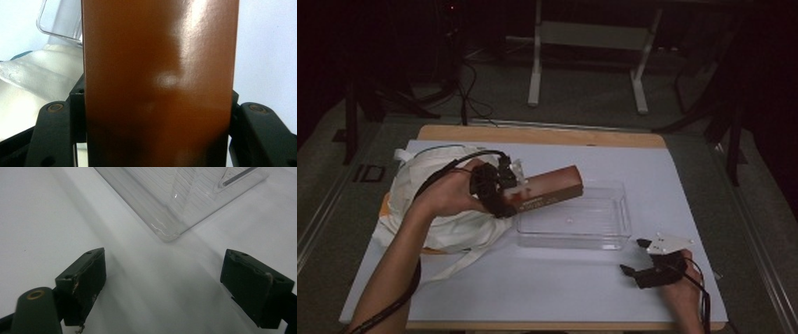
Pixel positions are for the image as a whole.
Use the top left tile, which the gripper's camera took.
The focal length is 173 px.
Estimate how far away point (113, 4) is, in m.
0.064
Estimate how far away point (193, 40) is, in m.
0.065
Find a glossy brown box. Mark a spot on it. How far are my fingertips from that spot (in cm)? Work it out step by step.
Where the fingertips would meet: pixel (145, 75), depth ≈ 11.2 cm
Glossy brown box: pixel (160, 63), depth ≈ 6.6 cm
Forward = object depth − fingertip depth = 6.6 − 11.2 = -4.6 cm
Right of the fingertips ≈ 0.2 cm
Down from the fingertips ≈ -0.5 cm
Distance = √(forward² + right² + down²) = √((-4.6)² + 0.2² + (-0.5)²) = 4.6 cm
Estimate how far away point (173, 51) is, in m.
0.065
